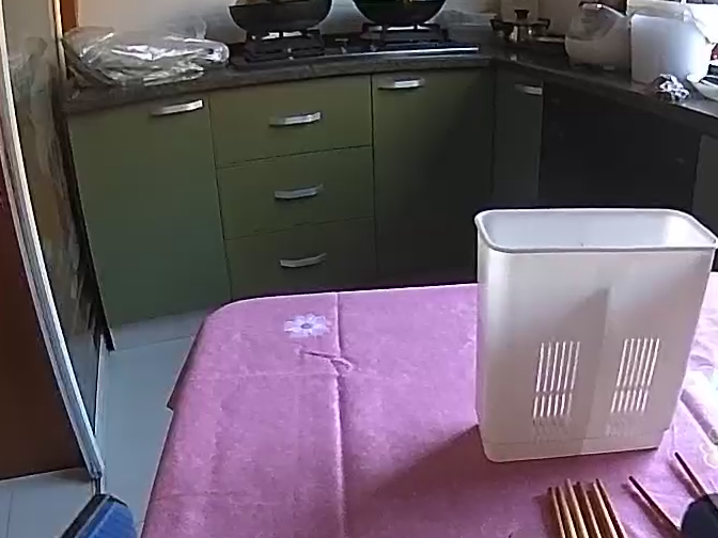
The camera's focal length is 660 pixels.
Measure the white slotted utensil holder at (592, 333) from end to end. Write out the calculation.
Actual size ≈ 16.6 cm
Edges: (597, 208), (598, 454)
Apparent size = sqrt((598 - 597)^2 + (454 - 208)^2) = 246 px
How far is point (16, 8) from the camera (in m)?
1.15
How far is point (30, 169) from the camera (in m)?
1.24
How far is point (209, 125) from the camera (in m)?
1.71
